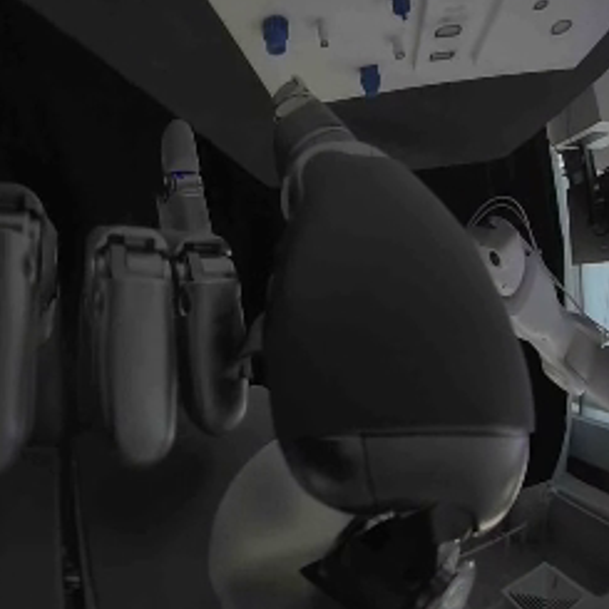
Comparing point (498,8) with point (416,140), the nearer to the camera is point (498,8).
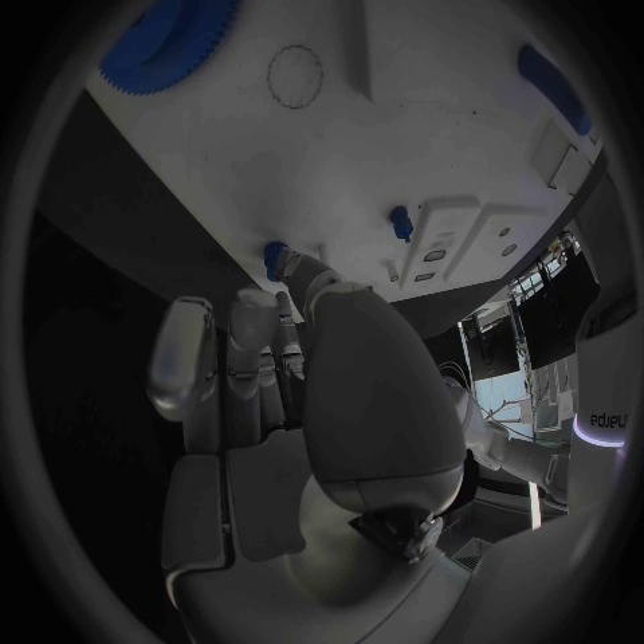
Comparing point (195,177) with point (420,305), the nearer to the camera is point (195,177).
